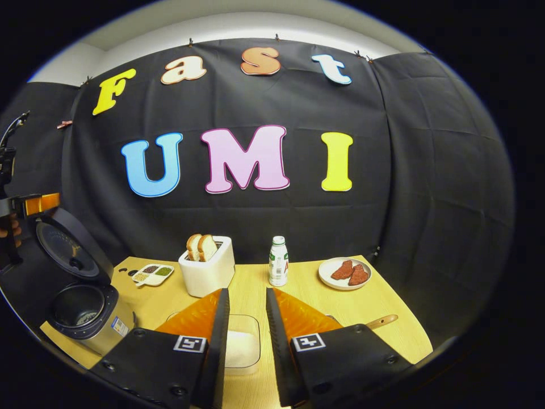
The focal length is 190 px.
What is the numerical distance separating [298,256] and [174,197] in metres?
0.662

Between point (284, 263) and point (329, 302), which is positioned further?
point (284, 263)

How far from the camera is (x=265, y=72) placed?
2.165ft

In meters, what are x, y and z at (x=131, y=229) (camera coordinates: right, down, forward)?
(-0.675, 0.134, 0.674)

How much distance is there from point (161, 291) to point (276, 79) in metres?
1.131

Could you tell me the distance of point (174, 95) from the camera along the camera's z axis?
1.972 feet

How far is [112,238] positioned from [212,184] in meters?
0.646

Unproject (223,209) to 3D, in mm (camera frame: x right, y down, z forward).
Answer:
(-210, 26, 759)

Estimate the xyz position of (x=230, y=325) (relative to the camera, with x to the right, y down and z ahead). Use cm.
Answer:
(-9.7, 37.0, 37.5)

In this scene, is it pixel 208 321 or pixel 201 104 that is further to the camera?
pixel 201 104

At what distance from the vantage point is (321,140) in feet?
2.517

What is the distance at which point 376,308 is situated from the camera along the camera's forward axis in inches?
15.20

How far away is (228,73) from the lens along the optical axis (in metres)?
0.630

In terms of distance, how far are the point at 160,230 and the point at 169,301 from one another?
16.07 inches

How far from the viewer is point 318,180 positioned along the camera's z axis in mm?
797

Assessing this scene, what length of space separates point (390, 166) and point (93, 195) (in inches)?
63.15

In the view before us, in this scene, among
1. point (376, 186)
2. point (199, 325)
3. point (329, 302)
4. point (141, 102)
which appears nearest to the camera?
point (199, 325)

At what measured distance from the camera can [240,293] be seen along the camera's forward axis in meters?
0.528

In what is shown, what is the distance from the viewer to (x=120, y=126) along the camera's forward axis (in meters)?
0.553

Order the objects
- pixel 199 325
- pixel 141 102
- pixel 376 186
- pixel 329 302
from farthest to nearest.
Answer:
1. pixel 376 186
2. pixel 141 102
3. pixel 329 302
4. pixel 199 325

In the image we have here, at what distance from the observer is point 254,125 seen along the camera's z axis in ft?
2.330

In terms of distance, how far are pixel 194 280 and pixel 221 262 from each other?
10.9cm

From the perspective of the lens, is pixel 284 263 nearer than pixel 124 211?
Yes
